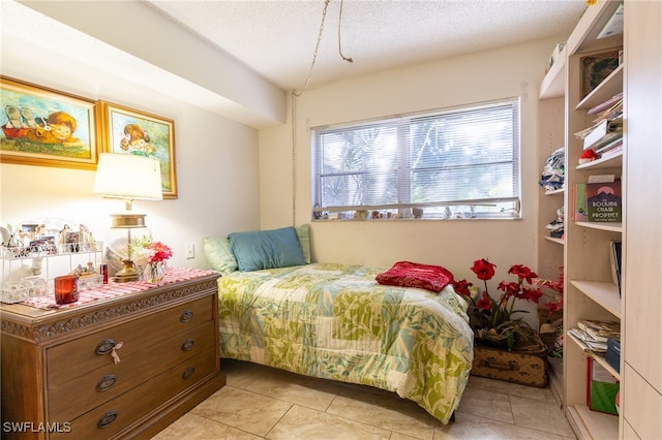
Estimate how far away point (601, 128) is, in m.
1.25
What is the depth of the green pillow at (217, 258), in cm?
241.8
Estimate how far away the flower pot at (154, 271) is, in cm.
162.1
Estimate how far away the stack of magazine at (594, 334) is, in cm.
133.5
